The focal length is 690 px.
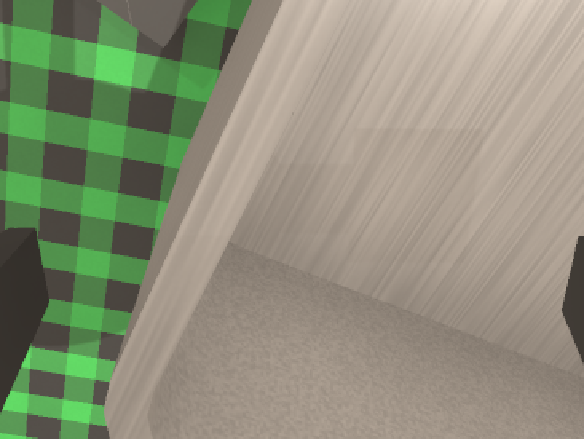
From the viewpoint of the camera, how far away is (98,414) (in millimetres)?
220

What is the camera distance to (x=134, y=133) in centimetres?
16.8

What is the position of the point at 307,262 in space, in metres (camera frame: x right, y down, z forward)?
(0.004, 0.011, 0.184)

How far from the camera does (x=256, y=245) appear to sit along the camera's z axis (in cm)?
18.1

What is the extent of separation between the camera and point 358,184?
0.171 meters

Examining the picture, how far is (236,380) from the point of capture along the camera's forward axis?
144 mm

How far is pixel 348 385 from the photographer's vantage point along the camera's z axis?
15.8cm

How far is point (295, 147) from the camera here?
16.6 cm

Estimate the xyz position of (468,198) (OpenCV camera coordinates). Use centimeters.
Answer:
(4.5, -0.5, 17.3)

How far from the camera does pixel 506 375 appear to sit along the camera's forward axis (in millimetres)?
188

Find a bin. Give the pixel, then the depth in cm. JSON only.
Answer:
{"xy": [476, 155], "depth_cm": 16.7}
